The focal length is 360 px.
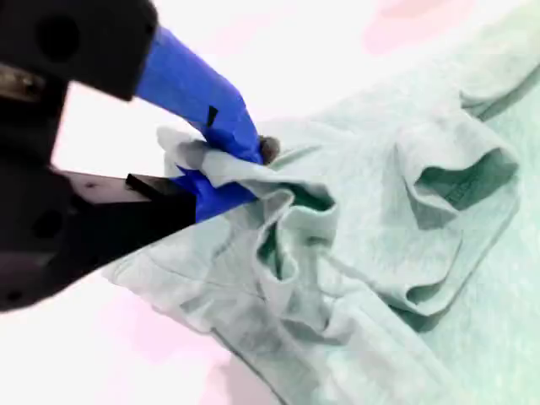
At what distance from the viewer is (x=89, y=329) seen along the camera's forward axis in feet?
0.71
